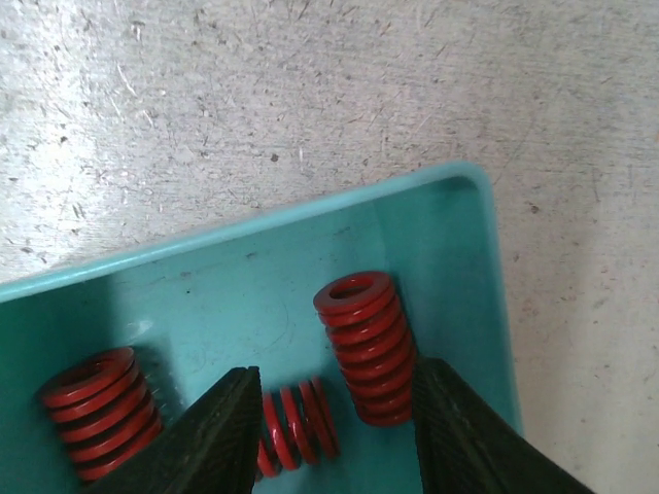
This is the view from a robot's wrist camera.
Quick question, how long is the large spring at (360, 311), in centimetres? 5.6 centimetres
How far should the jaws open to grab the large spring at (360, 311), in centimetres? 2.8 centimetres
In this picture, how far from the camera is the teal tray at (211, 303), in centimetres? 15.0 centimetres
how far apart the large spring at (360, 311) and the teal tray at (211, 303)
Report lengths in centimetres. 5.8 centimetres
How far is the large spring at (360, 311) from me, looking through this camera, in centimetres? 13.1 centimetres
